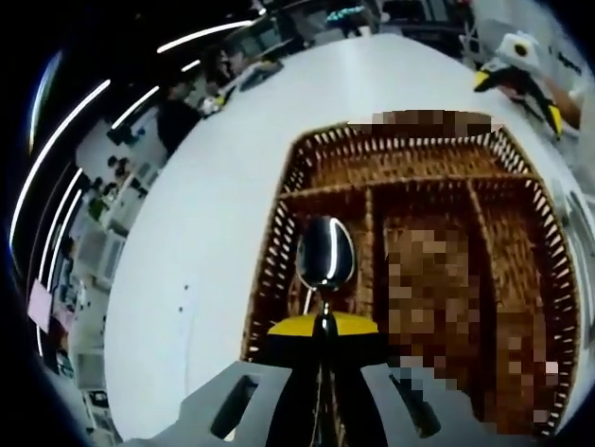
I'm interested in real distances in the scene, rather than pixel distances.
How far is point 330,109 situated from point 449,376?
1.410 ft

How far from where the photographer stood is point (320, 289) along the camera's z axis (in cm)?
13.9

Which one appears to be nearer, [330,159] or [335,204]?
[335,204]

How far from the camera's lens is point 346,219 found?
0.617 ft

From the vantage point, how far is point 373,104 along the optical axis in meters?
0.299

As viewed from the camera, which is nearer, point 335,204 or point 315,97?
point 335,204

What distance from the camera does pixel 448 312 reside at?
0.109 meters

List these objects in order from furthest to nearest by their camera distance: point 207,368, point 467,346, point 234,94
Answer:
1. point 234,94
2. point 207,368
3. point 467,346

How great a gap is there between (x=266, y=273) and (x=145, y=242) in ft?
1.560

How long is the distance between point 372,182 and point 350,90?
13.56 inches

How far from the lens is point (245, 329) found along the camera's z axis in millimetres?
131

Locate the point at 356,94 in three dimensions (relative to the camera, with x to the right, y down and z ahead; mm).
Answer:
(116, -272, 344)

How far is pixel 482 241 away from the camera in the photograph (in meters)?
0.092

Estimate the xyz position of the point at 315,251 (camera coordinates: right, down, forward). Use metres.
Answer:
(0.014, 0.021, 0.150)

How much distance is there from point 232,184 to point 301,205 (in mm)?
200

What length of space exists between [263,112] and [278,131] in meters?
0.176

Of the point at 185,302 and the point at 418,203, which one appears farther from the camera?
the point at 185,302

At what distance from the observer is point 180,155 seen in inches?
26.90

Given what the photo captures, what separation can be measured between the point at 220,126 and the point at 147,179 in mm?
1814

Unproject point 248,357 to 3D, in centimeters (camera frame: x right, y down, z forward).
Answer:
(-3.9, 9.7, 12.1)

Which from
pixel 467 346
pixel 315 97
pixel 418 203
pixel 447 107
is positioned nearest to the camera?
pixel 467 346

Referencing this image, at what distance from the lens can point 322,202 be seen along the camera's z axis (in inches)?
7.02

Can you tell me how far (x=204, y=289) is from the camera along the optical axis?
24.1 centimetres
